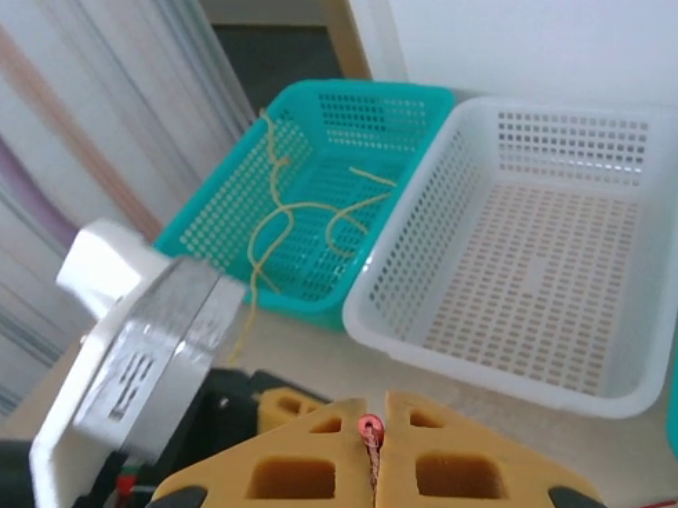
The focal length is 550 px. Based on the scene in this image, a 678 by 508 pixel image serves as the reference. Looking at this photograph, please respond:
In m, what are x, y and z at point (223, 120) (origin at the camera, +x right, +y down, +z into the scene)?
(-0.199, -0.231, 0.943)

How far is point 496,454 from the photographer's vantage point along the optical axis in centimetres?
7.2

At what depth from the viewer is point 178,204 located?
35.98 inches

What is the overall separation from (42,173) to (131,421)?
2.230 feet

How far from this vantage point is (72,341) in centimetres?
80.9

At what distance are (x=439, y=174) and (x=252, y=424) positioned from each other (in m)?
0.445

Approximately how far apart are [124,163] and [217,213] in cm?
21.6

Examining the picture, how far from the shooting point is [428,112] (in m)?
0.695

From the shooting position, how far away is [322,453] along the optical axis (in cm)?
7.4

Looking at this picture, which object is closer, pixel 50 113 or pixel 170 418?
pixel 170 418

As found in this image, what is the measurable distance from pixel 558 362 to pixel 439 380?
0.115 meters

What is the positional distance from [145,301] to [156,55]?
30.34 inches

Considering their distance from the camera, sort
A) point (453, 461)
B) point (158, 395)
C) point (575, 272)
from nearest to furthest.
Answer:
point (453, 461)
point (158, 395)
point (575, 272)

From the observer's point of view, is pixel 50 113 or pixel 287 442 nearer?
pixel 287 442

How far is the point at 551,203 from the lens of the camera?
62.6 cm

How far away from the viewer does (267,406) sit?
0.700ft

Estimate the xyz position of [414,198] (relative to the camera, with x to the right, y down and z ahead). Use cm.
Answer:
(8.1, -6.0, 57.2)

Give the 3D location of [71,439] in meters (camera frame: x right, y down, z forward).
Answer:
(-0.070, 0.048, 0.149)

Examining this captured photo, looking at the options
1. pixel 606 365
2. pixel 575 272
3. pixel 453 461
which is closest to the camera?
pixel 453 461

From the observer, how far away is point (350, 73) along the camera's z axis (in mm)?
857

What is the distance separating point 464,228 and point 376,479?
1.934 ft

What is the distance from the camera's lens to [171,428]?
15.0 cm

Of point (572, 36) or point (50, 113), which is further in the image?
point (50, 113)
